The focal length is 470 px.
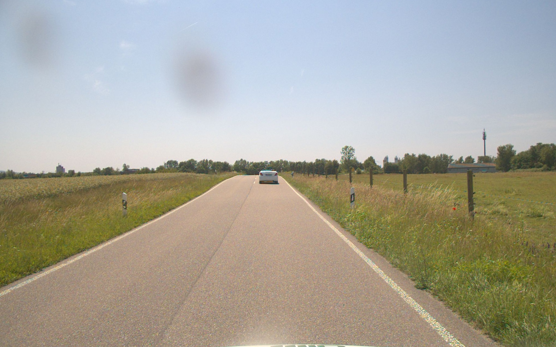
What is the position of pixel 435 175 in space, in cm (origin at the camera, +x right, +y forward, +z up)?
(1513, 4494, -18)

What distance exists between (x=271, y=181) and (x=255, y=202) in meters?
21.0

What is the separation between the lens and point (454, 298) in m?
5.42

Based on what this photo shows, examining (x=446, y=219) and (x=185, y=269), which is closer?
(x=185, y=269)

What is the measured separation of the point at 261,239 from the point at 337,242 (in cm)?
164

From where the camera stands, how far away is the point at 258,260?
789cm

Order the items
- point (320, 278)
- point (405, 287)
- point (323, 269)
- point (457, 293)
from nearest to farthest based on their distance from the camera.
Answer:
point (457, 293)
point (405, 287)
point (320, 278)
point (323, 269)

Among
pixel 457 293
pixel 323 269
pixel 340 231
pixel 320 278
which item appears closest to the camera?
pixel 457 293

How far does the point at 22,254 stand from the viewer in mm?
8272

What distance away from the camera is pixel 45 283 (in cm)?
695

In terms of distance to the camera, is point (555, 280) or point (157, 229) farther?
point (157, 229)

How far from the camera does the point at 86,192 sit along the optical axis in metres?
25.9

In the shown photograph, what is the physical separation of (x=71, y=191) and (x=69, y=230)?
16113mm

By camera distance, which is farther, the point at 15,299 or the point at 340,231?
the point at 340,231

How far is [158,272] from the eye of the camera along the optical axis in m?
7.23

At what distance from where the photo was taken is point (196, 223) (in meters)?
13.8

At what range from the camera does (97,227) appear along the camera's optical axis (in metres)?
12.1

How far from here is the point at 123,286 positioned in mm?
6422

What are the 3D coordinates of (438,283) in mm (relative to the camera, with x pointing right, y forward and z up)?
(2052, 6019, -1348)

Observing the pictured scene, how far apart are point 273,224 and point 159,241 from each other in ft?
11.3

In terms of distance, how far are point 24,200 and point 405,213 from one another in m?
14.0

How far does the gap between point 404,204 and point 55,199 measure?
16511 mm

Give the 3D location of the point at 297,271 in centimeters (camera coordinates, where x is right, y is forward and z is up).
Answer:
(30, 717, -142)
